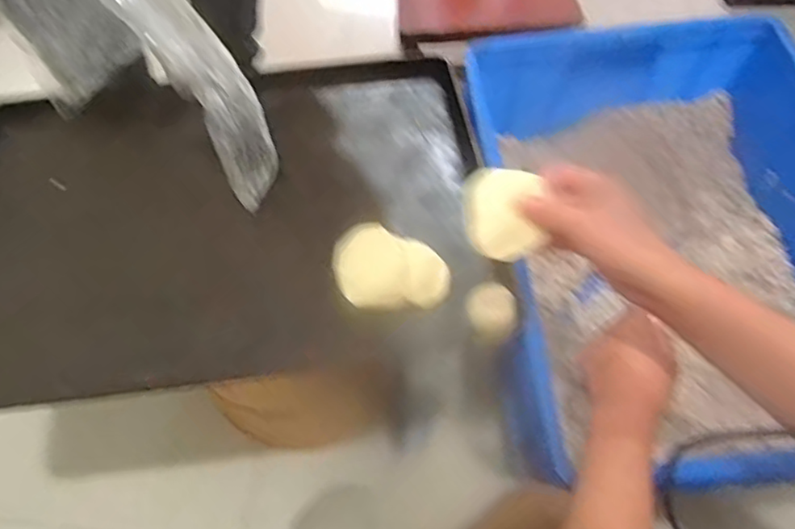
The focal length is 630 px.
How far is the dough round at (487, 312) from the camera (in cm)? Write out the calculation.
Edges: (490, 281), (491, 342)
Physical span ~ 5.9 cm
Span in pixels = sqrt((491 - 490)**2 + (342 - 281)**2) = 61 px
Distance = focal length * physical span / span in pixels = 630 * 5.9 / 61 = 60.9 cm
